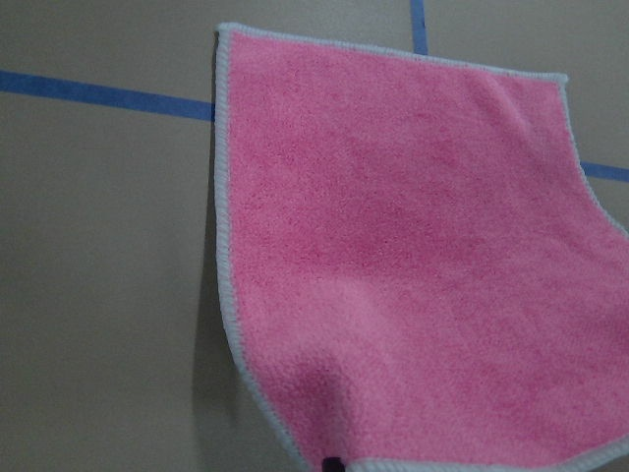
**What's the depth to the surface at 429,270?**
25.0cm.

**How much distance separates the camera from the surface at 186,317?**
21.4cm.

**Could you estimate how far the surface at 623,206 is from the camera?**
32.4cm.

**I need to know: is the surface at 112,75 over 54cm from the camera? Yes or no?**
No.

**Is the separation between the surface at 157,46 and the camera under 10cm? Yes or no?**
No.

